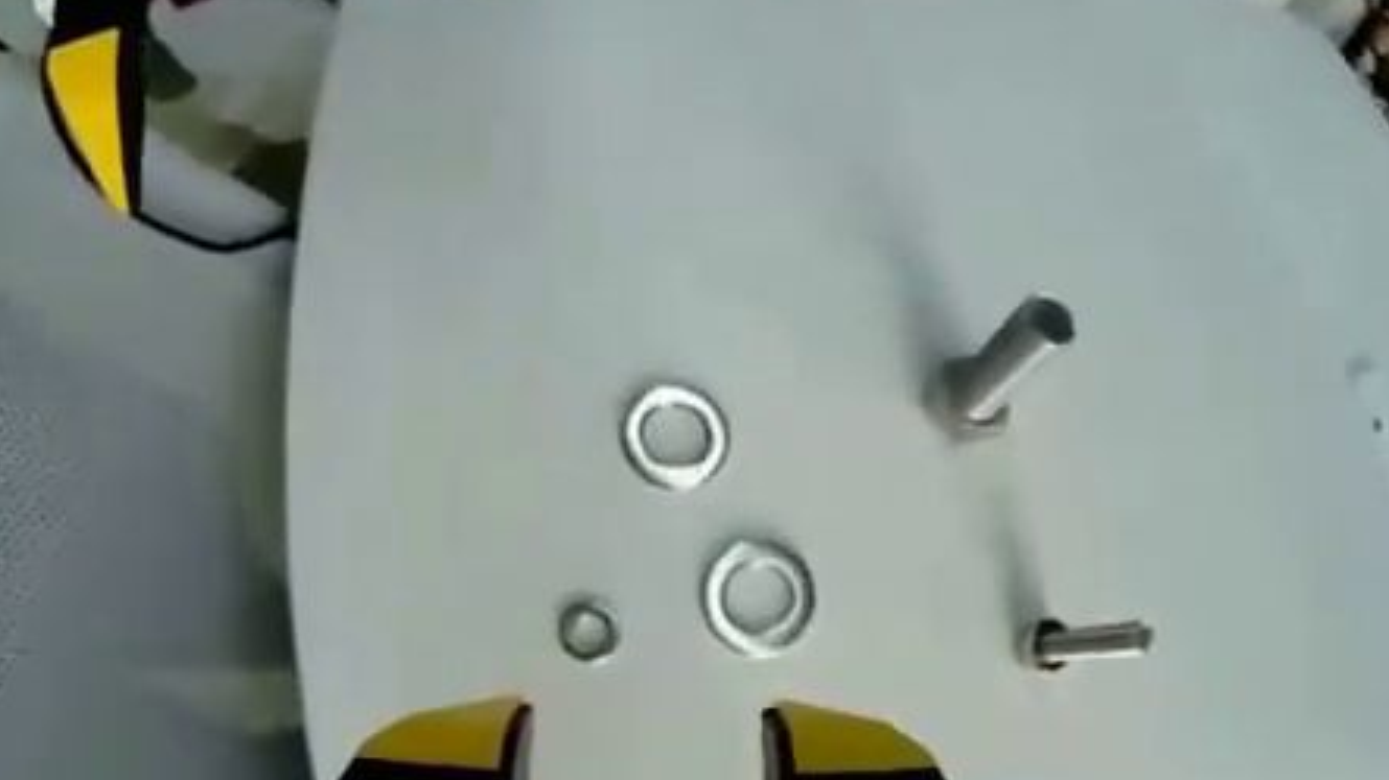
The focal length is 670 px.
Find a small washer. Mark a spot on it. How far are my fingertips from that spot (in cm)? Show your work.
Where the fingertips would meet: pixel (639, 721), depth ≈ 12.5 cm
Small washer: pixel (666, 399), depth ≈ 22.2 cm
Ahead = object depth - fingertip depth = 22.2 - 12.5 = 9.7 cm
Right of the fingertips ≈ 1.2 cm
Down from the fingertips ≈ -6.8 cm
Straight-line distance = √(ahead² + right² + down²) = √(9.7² + 1.2² + (-6.8)²) = 11.9 cm
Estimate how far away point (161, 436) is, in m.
0.198
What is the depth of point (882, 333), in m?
0.230
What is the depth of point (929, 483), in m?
0.210
